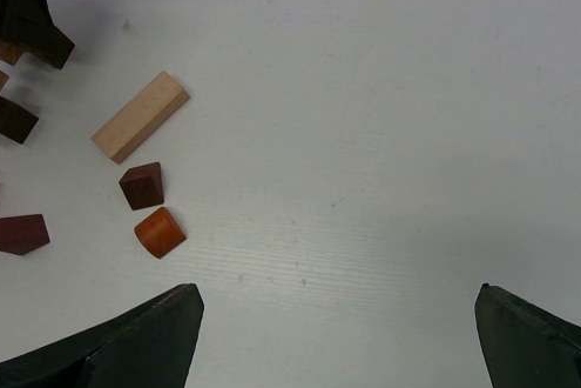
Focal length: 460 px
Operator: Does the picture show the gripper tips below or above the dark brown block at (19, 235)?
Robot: Below
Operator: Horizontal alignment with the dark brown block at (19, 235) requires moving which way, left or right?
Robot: left
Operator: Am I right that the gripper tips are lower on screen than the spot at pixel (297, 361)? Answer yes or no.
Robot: No
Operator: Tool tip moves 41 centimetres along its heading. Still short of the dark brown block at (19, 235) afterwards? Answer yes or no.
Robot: No
